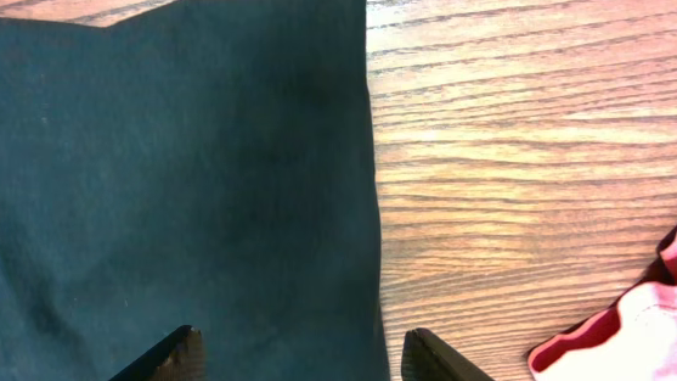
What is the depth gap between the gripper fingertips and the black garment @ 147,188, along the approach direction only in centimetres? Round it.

10

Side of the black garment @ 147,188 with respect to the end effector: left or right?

left

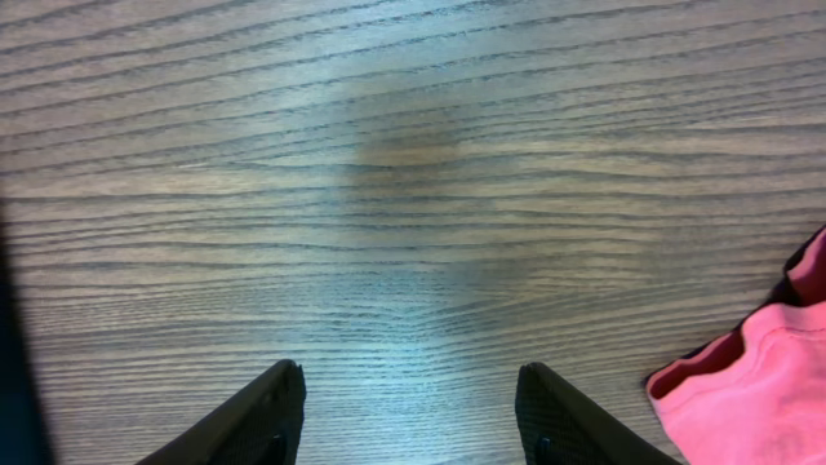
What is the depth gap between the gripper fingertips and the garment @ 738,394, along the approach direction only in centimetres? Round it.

8

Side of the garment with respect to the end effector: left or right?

right

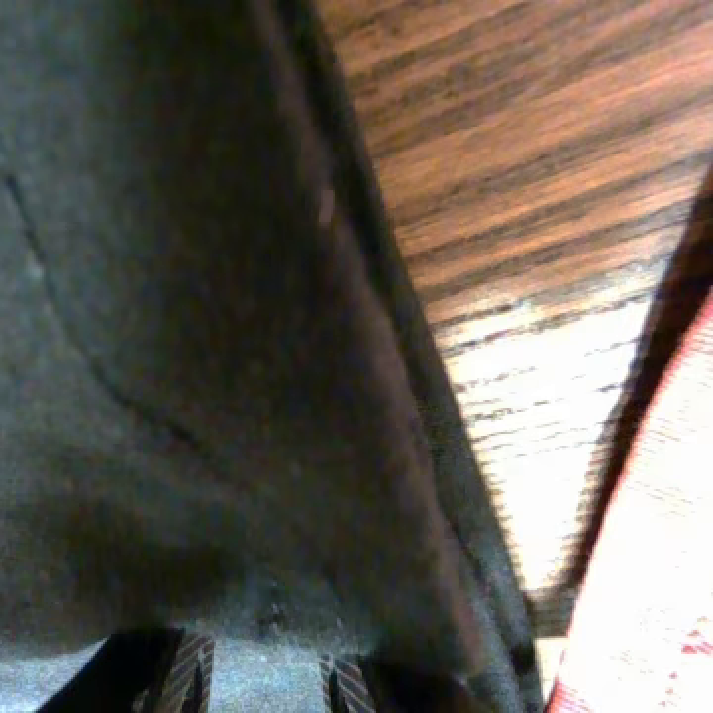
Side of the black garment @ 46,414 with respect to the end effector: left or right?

left

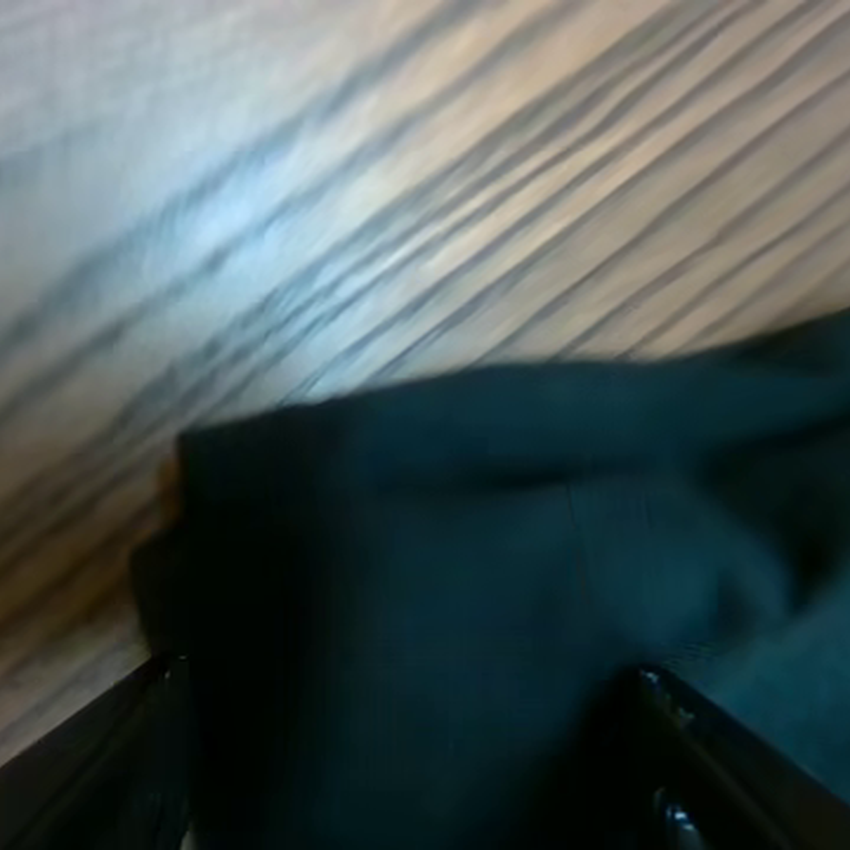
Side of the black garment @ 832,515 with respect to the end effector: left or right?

right

